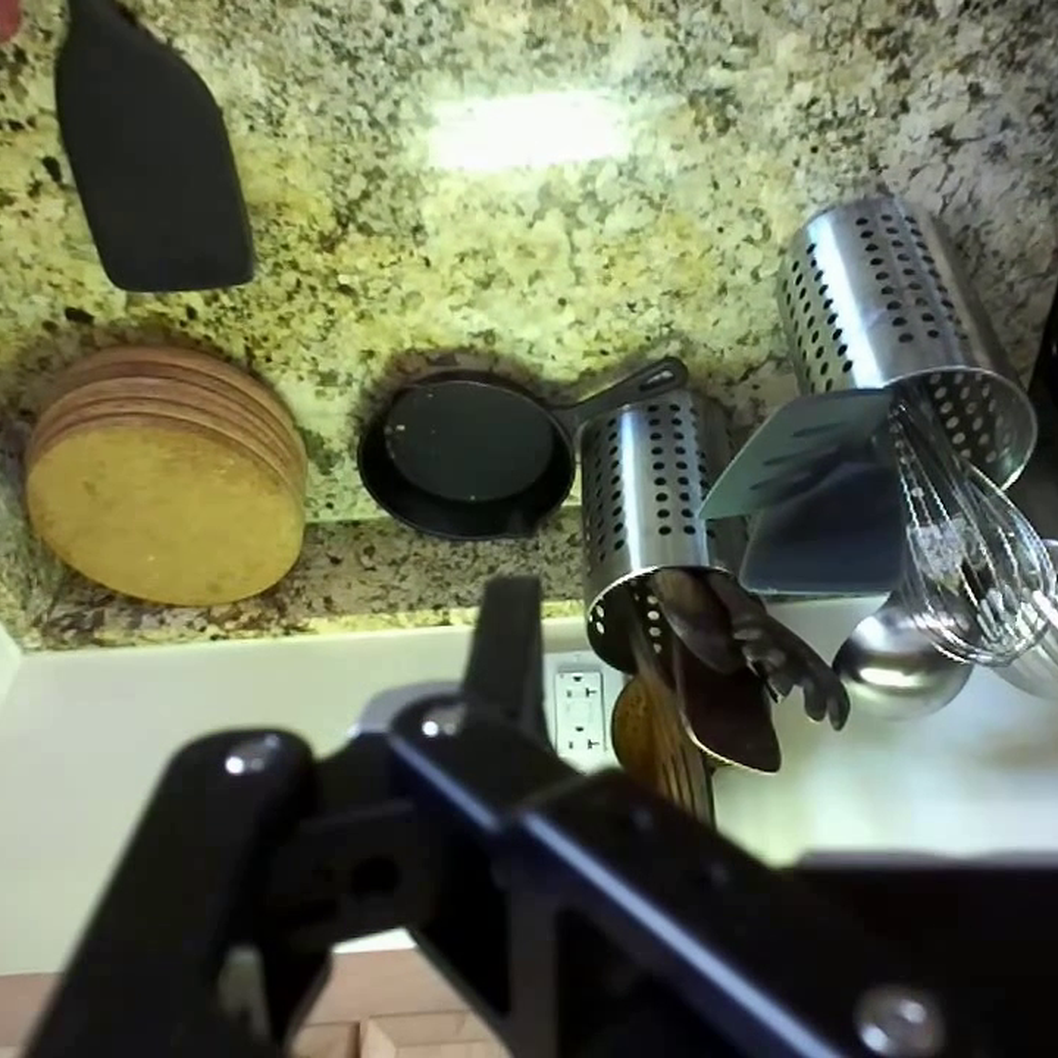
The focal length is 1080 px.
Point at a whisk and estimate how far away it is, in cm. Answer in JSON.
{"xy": [977, 563], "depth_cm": 62.7}
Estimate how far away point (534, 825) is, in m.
0.091
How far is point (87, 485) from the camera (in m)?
0.712
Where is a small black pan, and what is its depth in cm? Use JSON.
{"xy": [469, 445], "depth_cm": 80.4}
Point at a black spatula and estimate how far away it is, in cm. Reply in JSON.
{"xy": [141, 119], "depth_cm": 61.9}
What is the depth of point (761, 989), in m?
0.072
